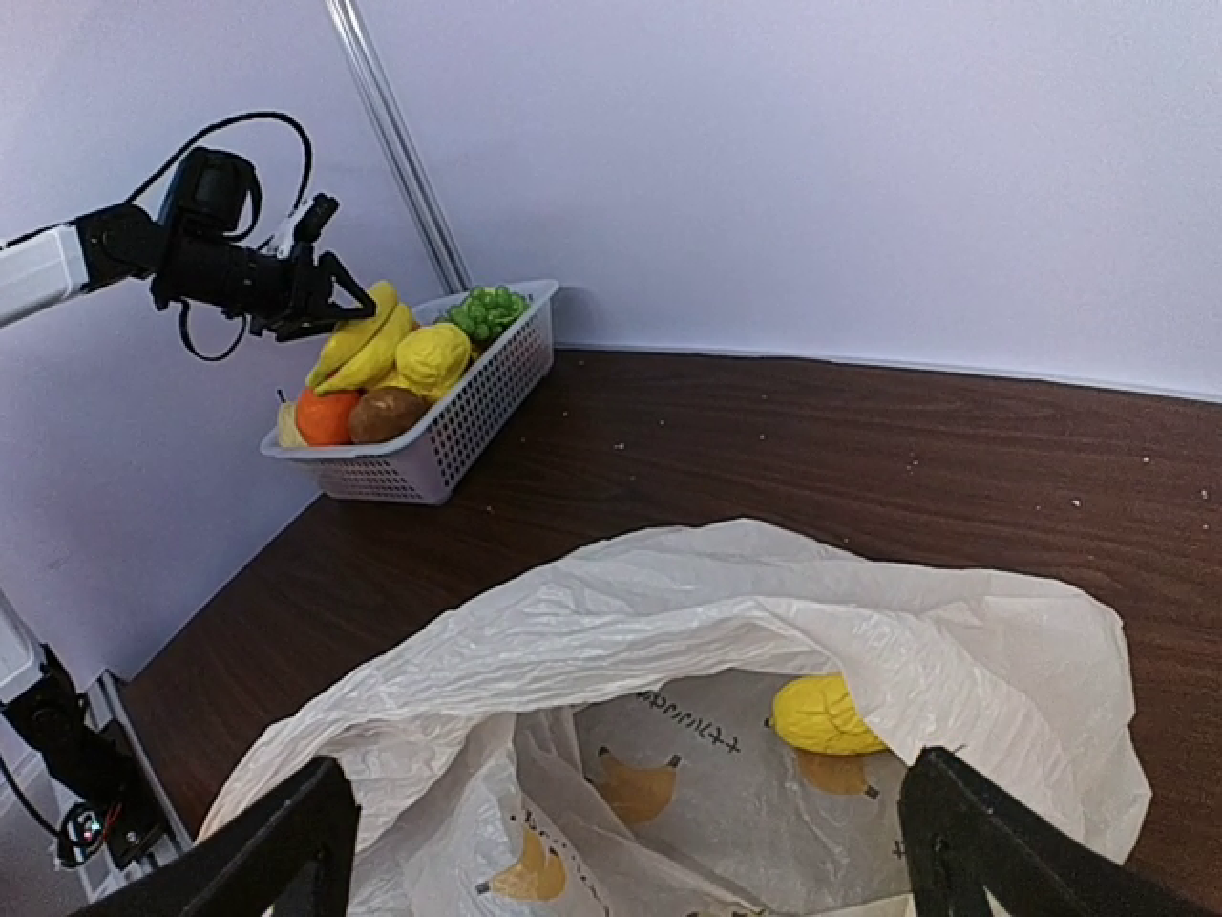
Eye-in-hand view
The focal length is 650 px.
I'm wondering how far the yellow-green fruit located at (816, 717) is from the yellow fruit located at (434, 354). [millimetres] approximately 455 mm
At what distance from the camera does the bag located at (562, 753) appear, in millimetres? approximately 371 mm
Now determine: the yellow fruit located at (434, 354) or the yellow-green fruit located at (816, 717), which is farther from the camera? the yellow fruit
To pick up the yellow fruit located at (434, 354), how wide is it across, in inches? approximately 2.8 in
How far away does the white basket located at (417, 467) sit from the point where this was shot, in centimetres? approximately 59.5 cm
